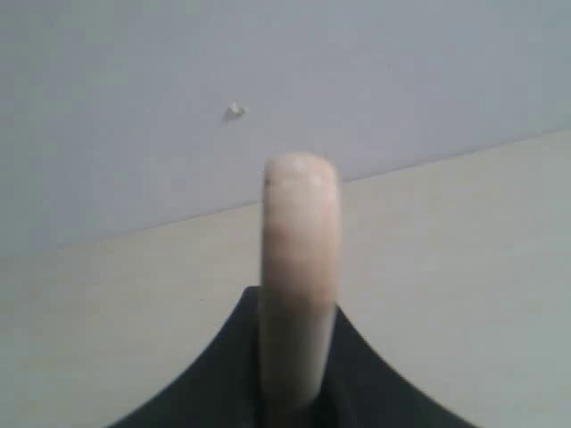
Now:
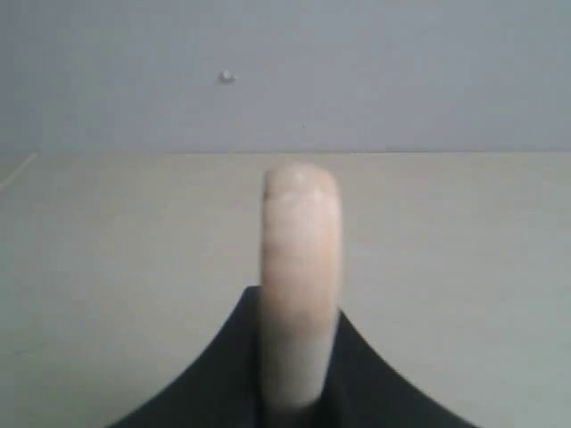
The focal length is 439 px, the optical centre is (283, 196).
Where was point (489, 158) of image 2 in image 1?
[526, 136]
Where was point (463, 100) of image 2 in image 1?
[498, 75]
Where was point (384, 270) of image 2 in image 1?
[498, 257]
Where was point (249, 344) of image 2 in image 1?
on the gripper
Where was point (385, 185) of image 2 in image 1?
[435, 184]
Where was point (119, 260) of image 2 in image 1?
[126, 353]
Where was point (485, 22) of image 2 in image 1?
out of view
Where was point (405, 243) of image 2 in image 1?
[500, 226]
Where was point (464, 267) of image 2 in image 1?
out of view
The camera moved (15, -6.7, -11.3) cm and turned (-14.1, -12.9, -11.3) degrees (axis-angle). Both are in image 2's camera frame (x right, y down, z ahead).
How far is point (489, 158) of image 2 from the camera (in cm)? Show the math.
Same point in image 1: (526, 136)
Lens distortion: small
Without the rotation = (526, 136) rotated by (14.1, 12.9, 11.3) degrees = (719, 72)
Shift in x = 719 - 489 = 230 px
Pixels from centre = 719 - 283 = 436 px
Depth = (focal length * move right - pixels from centre * move ahead) / shift = (439 * 15 - 436 * (-11.3)) / 230 = (6585 - (-4926.8)) / 230 = 11511.8 / 230 = 50.1 cm
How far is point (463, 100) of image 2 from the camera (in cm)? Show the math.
Same point in image 1: (498, 75)
Lens distortion: small
Without the rotation = (498, 75) rotated by (14.1, 12.9, 11.3) degrees = (711, -14)
Shift in x = 711 - 463 = 248 px
Pixels from centre = 711 - 283 = 428 px
Depth = (focal length * move right - pixels from centre * move ahead) / shift = (439 * 15 - 428 * (-11.3)) / 248 = (6585 - (-4836.4)) / 248 = 11421.4 / 248 = 46.1 cm
